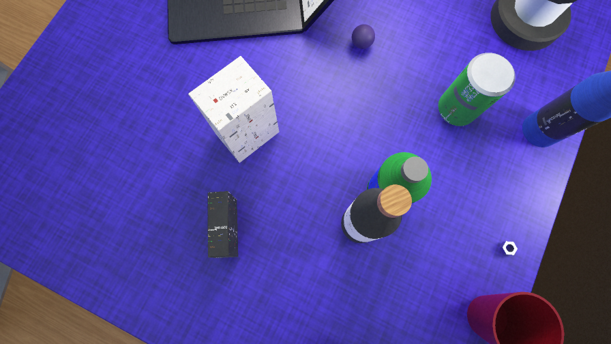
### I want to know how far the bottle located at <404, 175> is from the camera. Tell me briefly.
Estimated at 44.7 cm.

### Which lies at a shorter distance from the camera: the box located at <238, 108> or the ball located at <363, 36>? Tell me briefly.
The box is closer.

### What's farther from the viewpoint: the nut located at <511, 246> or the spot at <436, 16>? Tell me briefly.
The spot at <436, 16> is deeper.

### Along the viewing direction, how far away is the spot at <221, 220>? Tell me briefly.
50.5 cm, roughly.

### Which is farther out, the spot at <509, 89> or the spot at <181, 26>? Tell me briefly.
The spot at <181, 26> is the more distant one.

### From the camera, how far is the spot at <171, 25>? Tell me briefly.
That's 64.5 cm.

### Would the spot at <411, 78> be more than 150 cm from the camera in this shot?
no

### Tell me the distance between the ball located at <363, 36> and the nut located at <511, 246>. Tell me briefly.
I get 40.6 cm.

